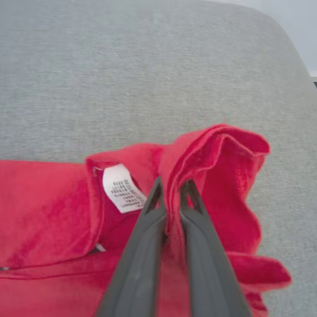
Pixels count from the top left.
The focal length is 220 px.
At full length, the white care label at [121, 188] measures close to 3cm.
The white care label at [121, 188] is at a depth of 13cm.
